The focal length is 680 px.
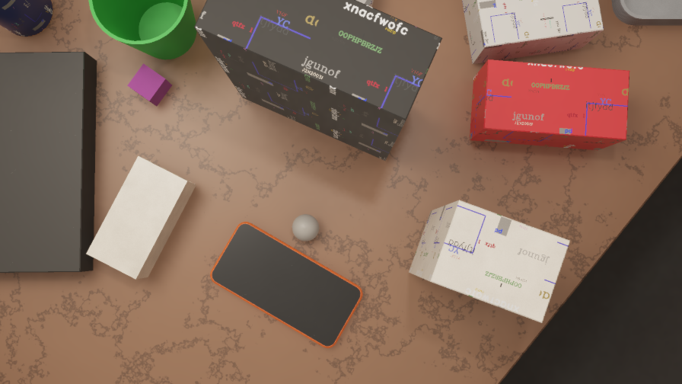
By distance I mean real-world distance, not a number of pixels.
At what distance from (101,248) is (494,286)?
36.3cm

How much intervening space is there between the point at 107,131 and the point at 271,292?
0.759 feet

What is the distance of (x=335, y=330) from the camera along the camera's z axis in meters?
0.665

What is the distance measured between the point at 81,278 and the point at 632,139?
0.568m

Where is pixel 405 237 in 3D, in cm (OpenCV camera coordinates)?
(6.4, 4.5, 68.0)

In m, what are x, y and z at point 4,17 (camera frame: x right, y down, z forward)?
(-0.313, -0.162, 0.637)

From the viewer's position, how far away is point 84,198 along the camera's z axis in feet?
2.152

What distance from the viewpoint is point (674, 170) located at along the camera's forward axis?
89.5 centimetres

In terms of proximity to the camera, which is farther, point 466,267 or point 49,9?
point 49,9

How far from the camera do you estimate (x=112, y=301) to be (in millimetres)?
676

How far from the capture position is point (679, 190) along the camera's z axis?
830mm

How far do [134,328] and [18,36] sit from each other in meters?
0.319

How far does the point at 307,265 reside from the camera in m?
0.670

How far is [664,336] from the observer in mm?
607

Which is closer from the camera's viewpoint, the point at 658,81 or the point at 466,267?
the point at 466,267

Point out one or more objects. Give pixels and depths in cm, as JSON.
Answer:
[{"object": "cup", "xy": [148, 24], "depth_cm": 69.3}, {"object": "phone", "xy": [286, 284], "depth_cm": 66.9}, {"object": "box", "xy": [323, 64], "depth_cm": 46.3}]

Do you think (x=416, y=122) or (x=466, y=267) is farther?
(x=416, y=122)

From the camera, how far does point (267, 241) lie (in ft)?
2.206
